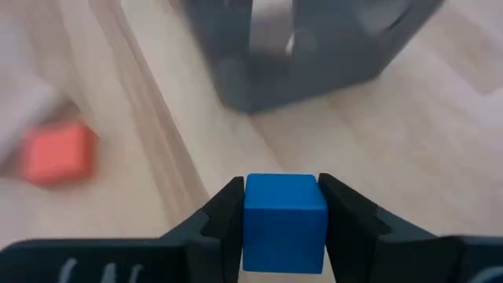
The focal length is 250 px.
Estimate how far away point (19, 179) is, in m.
0.153
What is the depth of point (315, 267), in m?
0.081
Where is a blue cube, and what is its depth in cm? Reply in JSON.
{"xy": [284, 222], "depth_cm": 8.0}
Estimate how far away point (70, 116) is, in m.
0.170
